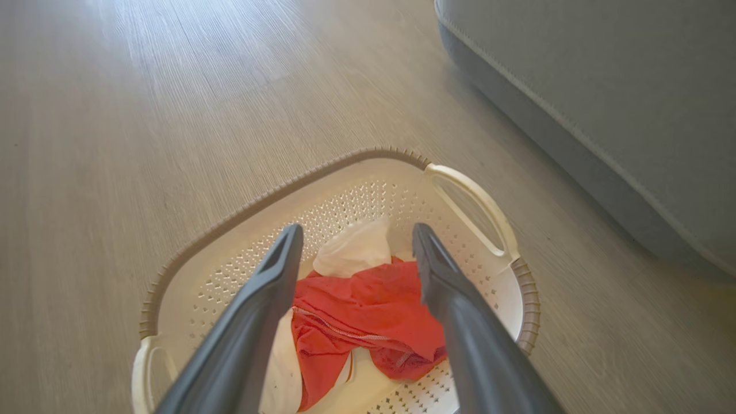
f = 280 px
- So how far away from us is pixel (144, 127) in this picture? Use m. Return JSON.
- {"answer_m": 0.529}
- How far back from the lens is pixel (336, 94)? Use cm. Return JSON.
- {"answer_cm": 55.0}
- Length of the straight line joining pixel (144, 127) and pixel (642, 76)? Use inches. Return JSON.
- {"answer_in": 29.0}
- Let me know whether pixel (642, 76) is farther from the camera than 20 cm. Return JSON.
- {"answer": true}
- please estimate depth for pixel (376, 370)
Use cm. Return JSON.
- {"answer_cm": 32.3}
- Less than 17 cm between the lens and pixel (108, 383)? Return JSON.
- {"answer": false}
